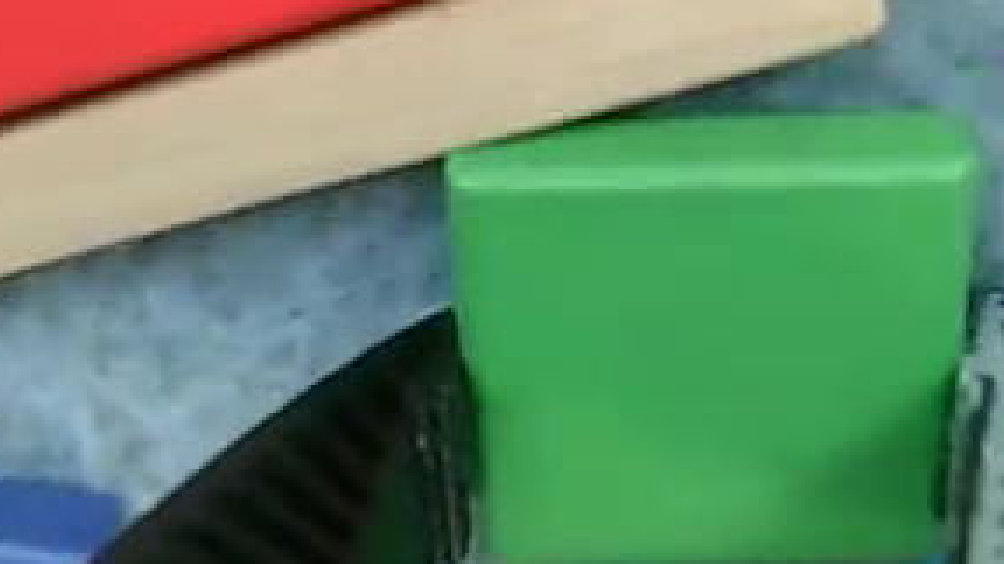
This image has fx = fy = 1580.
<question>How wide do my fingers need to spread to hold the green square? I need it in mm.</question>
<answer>roughly 38 mm</answer>
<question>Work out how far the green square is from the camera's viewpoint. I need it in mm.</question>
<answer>Roughly 119 mm.</answer>
